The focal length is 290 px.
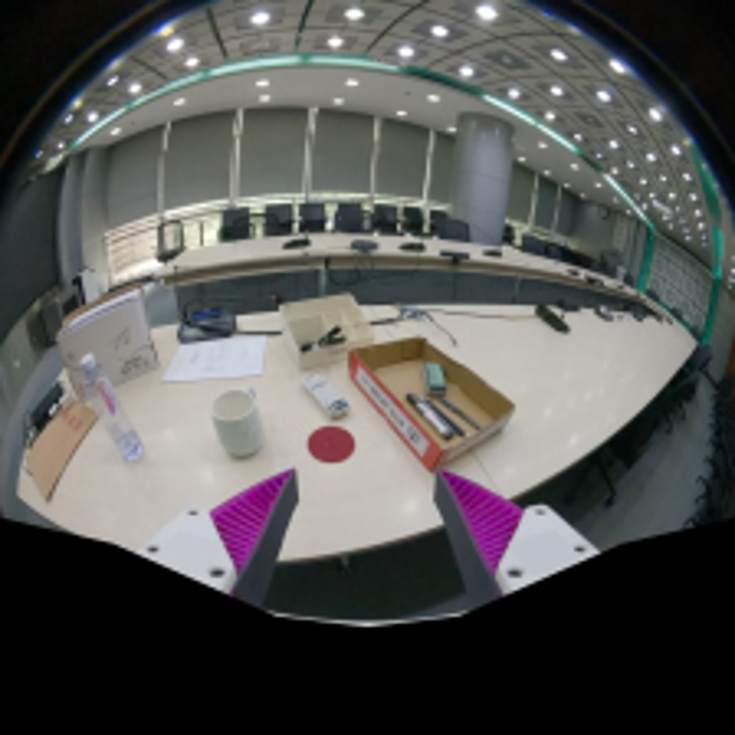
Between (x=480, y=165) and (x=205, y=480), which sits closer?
(x=205, y=480)

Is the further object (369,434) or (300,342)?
(300,342)

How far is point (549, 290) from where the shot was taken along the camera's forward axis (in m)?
3.068

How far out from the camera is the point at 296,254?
1848 millimetres

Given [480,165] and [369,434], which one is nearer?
[369,434]

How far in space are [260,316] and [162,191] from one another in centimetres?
483.1

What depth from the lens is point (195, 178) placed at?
339.6 cm

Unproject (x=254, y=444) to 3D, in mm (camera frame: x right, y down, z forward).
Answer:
(-206, 141, 471)

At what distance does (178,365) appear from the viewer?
686mm

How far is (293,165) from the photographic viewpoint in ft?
13.496

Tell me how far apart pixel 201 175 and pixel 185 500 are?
17.434ft

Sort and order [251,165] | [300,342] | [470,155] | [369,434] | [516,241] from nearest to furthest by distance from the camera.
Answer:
1. [369,434]
2. [300,342]
3. [470,155]
4. [251,165]
5. [516,241]

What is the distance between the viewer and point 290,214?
4344mm

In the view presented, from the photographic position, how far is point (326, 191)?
470.2 centimetres

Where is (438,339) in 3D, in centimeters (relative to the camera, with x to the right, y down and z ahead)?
(22.7, -8.7, 92.6)

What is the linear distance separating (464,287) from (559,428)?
7.148 ft

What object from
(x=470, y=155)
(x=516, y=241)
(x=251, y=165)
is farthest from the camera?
(x=516, y=241)

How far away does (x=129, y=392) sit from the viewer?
1.858ft

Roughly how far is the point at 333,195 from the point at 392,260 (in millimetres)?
3827

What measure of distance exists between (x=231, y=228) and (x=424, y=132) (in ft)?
14.867

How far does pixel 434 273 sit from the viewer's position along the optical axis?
2.378 metres

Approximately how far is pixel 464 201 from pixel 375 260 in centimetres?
313.8

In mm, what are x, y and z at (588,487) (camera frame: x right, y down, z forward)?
(1350, 745, 1230)
